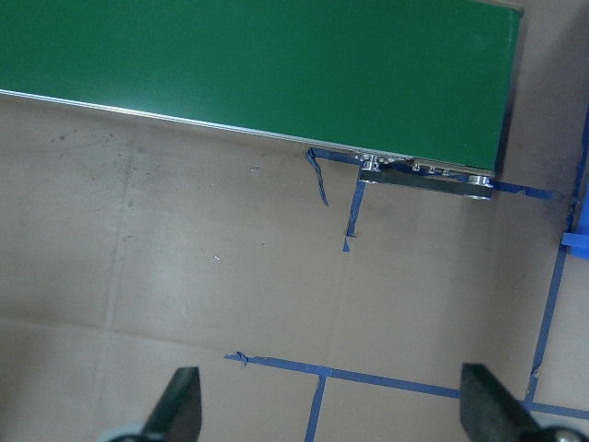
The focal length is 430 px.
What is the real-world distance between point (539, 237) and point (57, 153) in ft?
1.781

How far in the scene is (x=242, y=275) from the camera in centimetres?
47.8

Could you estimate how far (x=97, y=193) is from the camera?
0.471m

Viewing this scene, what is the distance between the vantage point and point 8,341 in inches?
18.88

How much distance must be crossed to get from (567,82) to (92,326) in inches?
23.38

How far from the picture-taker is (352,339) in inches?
19.05

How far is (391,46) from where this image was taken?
15.62 inches

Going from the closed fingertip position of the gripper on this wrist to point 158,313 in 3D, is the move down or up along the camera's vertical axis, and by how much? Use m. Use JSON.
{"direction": "down", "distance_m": 0.046}

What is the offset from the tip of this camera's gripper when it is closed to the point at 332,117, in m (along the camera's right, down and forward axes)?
(0.022, -0.154, 0.239)

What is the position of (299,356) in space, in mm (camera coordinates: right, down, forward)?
(4, 154, 484)

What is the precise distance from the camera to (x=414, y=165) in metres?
0.403

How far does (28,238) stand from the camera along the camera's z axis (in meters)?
0.473

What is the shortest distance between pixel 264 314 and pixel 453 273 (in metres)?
0.217

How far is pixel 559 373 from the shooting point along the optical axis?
0.489m

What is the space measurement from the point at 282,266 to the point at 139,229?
0.535 feet

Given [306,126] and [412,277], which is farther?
[412,277]

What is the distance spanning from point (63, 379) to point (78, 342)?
0.048m

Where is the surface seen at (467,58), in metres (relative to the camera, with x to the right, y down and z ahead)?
(0.159, -0.151, 0.398)

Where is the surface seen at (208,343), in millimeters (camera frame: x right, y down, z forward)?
(-99, 138, 482)

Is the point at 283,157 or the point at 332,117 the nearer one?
the point at 332,117

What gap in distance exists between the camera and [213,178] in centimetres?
47.2

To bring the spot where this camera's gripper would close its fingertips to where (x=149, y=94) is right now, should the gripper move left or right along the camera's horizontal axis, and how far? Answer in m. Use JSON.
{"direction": "left", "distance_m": 0.148}

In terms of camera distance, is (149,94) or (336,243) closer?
(149,94)

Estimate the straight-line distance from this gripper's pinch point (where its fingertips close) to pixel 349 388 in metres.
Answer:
0.356
